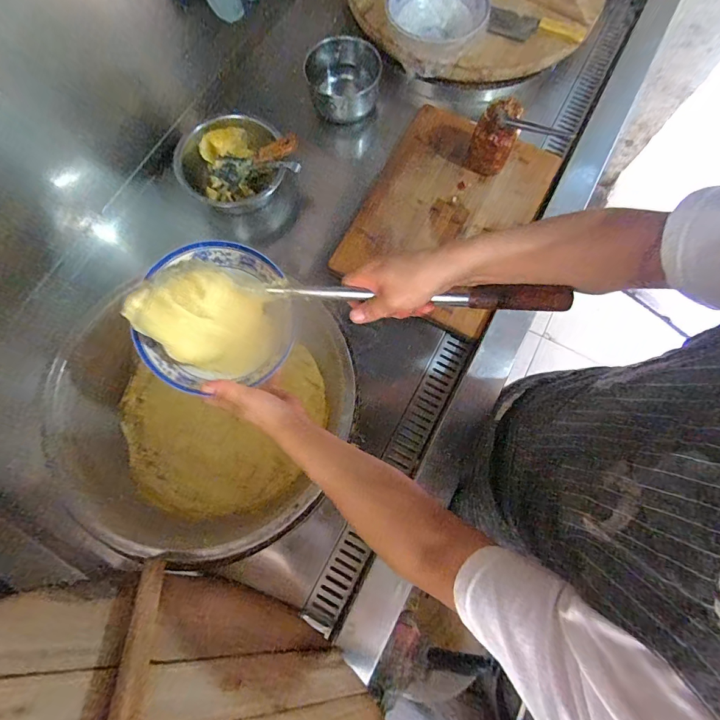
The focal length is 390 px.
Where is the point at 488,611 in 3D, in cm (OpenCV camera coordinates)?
(9.7, 18.9, 29.4)

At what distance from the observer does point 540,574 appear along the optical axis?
293mm

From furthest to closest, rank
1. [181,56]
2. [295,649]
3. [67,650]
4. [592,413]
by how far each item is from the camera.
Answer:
[181,56] > [295,649] > [67,650] > [592,413]

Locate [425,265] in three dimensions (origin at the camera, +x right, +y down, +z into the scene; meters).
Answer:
(0.062, -0.090, 0.373)

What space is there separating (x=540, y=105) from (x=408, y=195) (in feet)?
1.425

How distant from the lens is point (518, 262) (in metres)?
0.382

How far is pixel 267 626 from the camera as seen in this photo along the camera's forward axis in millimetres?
553

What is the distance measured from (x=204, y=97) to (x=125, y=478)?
81.9 centimetres

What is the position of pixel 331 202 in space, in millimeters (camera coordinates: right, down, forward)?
(-65, -356, 886)

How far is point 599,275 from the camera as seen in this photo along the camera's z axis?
0.393 m

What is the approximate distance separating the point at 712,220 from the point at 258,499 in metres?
0.769

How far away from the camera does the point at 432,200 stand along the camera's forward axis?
779 mm

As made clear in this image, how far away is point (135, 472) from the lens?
76.1 centimetres

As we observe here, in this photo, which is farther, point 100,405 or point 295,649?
point 100,405

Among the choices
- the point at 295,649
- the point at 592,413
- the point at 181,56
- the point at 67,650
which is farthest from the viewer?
the point at 181,56

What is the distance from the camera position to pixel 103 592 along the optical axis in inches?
20.54

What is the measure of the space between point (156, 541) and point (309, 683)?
310mm

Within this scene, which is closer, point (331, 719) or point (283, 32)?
point (331, 719)

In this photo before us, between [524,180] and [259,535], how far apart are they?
0.822 metres

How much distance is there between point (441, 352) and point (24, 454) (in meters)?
0.760

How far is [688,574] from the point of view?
0.648 feet

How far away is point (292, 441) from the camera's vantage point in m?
0.456

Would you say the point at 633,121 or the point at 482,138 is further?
the point at 633,121
